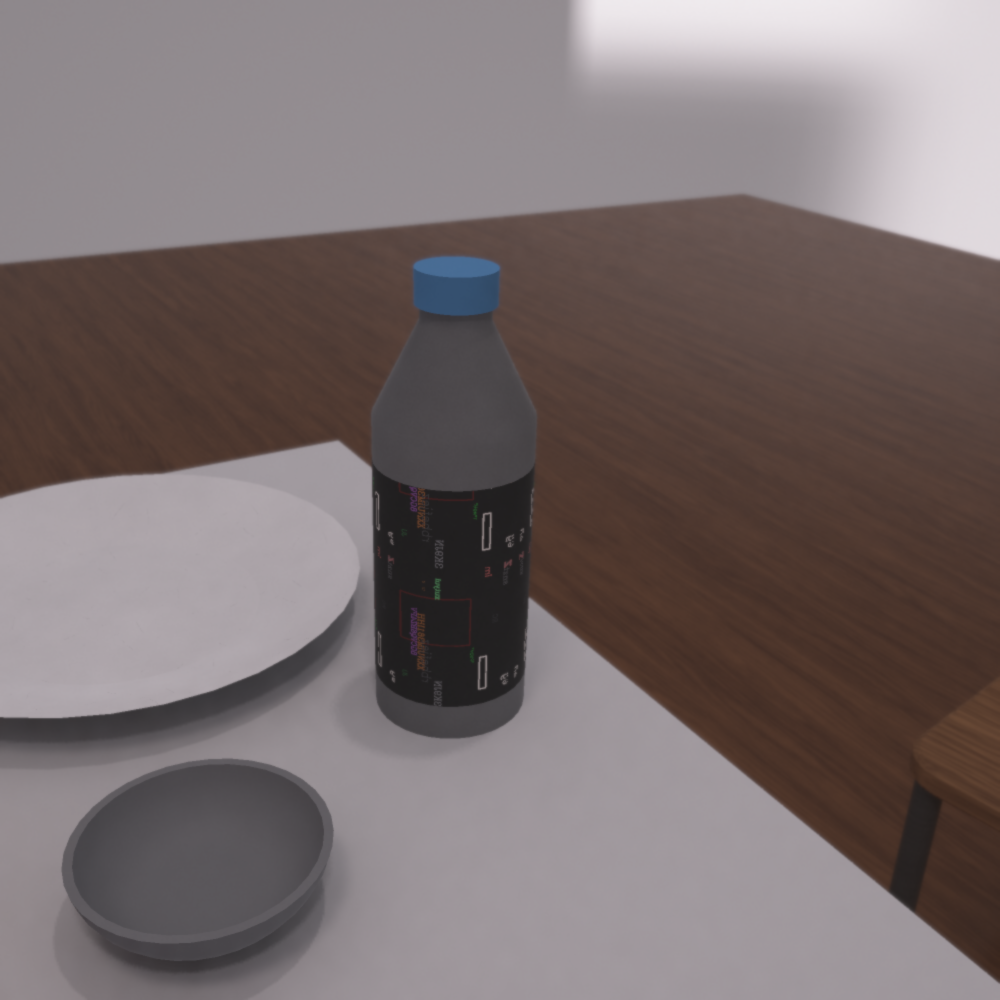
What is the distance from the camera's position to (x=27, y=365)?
3.322 metres

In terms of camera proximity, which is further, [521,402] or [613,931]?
[521,402]

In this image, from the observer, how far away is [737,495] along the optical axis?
8.741 ft

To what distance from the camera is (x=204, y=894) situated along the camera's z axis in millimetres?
363

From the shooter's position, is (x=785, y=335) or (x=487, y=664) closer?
(x=487, y=664)

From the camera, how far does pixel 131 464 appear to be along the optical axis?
2.715 meters

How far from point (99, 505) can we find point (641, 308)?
11.871 feet

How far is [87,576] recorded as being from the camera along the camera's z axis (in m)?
0.543

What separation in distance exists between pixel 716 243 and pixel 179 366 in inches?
104.07

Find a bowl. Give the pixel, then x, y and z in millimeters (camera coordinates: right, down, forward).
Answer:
[198,858], at (-99, 118, 377)

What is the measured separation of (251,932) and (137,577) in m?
0.254

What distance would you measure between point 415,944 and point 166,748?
13.6cm

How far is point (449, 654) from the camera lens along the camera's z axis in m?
0.429

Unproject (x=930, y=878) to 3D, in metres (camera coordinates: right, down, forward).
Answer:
(0.585, 0.514, 1.560)

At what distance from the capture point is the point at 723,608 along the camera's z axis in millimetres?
2195

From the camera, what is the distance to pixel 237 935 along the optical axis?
1.064 feet

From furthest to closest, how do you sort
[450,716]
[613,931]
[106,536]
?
[106,536] → [450,716] → [613,931]

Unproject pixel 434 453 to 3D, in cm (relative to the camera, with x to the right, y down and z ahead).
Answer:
(-2.3, -1.6, 39.5)
